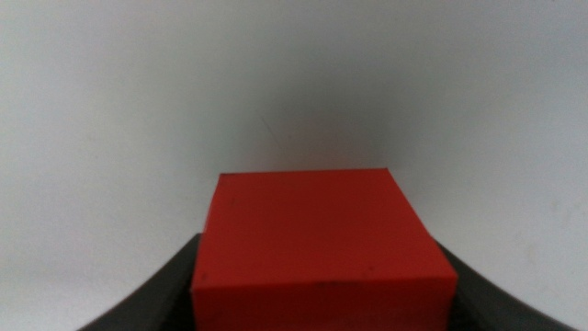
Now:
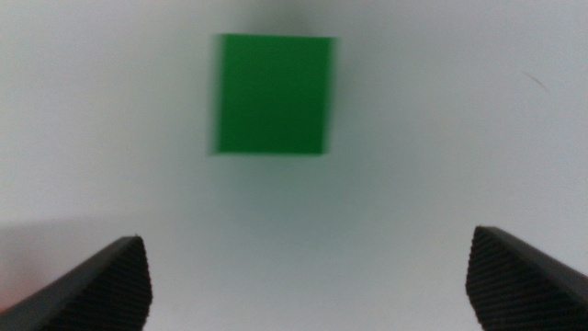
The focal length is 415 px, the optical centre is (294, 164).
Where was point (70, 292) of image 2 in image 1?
on the gripper
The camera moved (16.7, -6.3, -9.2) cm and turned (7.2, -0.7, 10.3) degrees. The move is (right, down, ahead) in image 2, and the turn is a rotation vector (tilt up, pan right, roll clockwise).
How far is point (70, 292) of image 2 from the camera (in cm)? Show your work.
In image 1: it moves with the camera, so can't triangulate
Depth: about 8.9 cm
